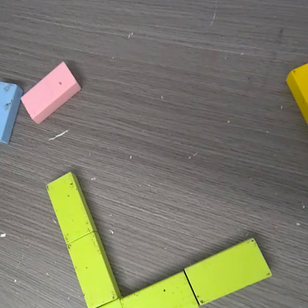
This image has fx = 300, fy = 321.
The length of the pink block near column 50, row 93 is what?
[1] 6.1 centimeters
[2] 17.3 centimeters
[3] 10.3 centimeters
1

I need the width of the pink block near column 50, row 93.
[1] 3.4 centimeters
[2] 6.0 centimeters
1

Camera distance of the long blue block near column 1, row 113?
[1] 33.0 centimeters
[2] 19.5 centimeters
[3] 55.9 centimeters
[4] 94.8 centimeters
1

